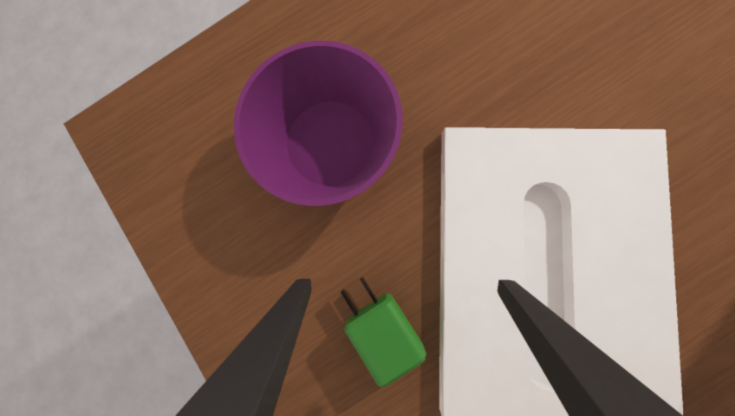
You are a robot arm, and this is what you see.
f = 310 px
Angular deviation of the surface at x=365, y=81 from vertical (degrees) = 20 deg
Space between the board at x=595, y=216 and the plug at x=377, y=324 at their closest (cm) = 1 cm
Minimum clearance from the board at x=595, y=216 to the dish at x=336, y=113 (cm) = 3 cm
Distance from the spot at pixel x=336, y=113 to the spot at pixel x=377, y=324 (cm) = 13 cm
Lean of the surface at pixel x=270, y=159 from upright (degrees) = 22 deg
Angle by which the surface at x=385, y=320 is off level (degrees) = 0 deg
